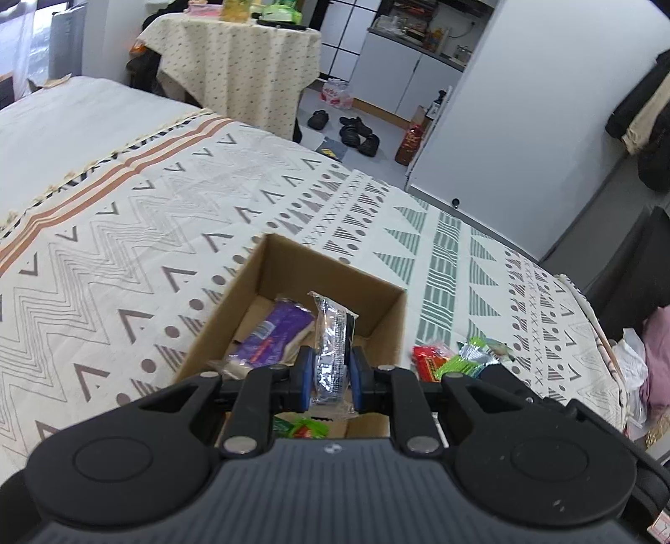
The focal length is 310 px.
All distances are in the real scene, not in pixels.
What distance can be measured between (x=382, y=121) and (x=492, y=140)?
1310mm

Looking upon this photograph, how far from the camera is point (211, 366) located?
0.237 m

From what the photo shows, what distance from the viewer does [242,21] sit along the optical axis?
0.600 metres

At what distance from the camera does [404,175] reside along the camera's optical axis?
1.745 metres

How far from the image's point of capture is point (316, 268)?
1.004 ft

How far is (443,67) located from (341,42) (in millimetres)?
1145

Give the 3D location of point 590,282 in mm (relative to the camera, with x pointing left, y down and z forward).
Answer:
(-1160, 15, 1040)

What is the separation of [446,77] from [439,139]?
1.173m

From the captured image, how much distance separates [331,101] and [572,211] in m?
1.930

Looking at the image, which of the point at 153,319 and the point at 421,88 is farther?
the point at 421,88

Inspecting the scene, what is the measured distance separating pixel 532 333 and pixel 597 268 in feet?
3.262

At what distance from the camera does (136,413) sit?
61mm

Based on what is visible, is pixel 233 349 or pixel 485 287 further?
pixel 485 287

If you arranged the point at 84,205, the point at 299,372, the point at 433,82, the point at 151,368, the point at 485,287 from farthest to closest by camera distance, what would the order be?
the point at 433,82, the point at 485,287, the point at 84,205, the point at 151,368, the point at 299,372

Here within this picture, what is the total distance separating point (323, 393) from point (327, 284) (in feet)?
0.636

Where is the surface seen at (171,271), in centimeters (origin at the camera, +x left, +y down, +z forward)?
(19.4, -0.9, 34.2)

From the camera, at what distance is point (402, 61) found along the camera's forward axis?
2.030 metres

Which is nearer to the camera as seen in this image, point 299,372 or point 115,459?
point 115,459

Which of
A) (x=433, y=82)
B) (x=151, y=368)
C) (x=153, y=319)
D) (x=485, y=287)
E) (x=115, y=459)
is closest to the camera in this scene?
(x=115, y=459)

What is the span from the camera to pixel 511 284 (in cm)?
54.9

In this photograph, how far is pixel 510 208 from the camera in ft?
4.694

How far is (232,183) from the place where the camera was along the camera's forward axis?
1.660ft

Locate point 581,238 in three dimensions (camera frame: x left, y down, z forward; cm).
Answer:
(-127.2, -20.5, 120.0)
